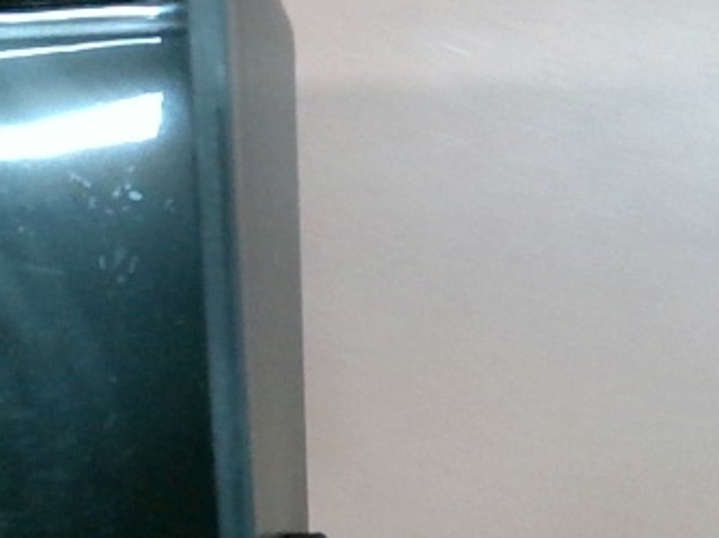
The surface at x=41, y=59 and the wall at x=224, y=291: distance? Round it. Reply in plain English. It's about 12 cm.
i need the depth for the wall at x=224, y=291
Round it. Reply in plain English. The depth is 9 cm.
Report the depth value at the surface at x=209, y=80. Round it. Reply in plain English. Roughly 9 cm from the viewpoint.
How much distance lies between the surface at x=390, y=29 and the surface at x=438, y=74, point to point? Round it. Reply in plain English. Close to 3 cm.
